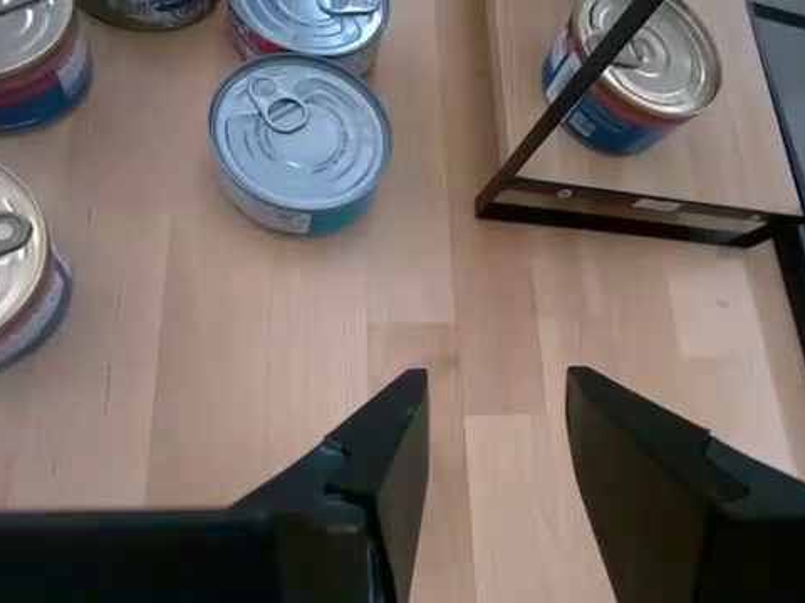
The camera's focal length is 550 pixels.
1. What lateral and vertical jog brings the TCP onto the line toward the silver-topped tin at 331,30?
left by 7.1 cm, then up by 8.8 cm
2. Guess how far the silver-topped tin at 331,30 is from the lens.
about 28.6 cm
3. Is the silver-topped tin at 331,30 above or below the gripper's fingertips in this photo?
above
